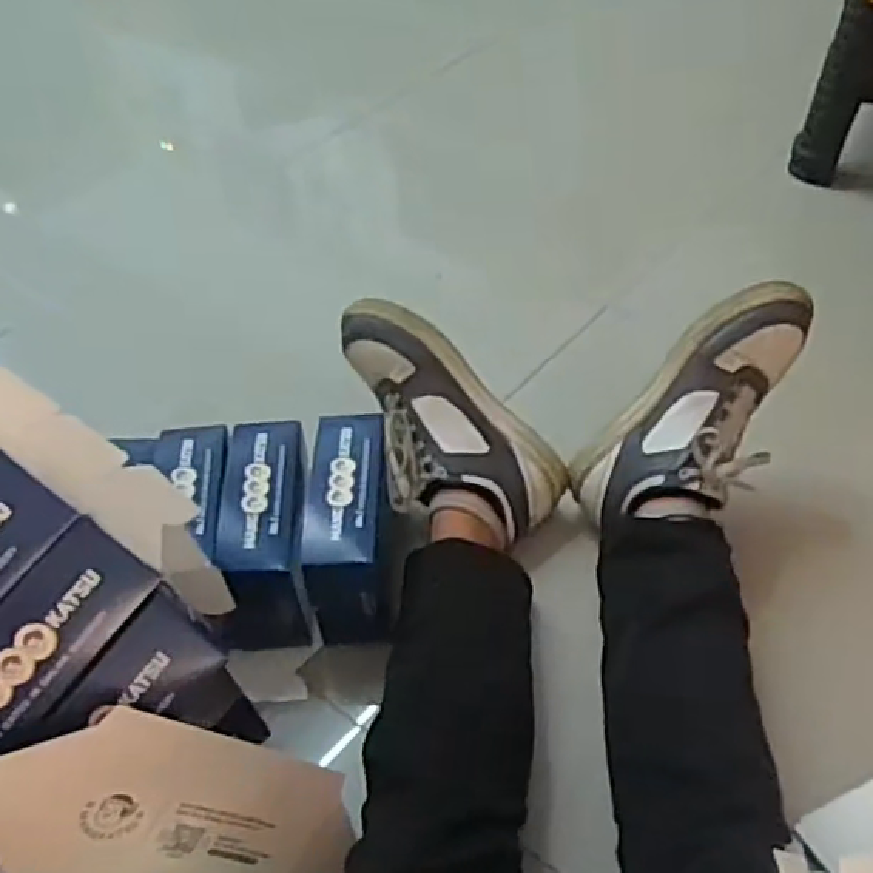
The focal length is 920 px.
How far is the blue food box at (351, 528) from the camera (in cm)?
83.3
